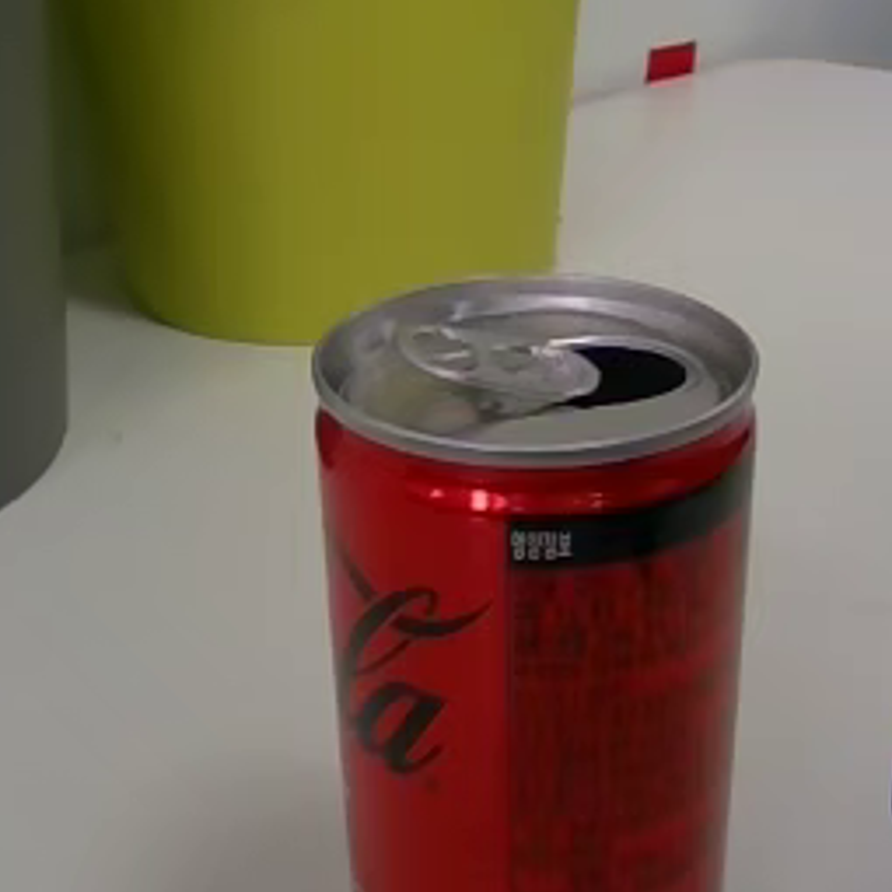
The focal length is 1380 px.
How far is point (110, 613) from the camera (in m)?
0.307
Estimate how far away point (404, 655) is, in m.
0.157
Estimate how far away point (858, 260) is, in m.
0.497
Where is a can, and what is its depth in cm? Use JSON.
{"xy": [536, 557], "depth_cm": 14.5}
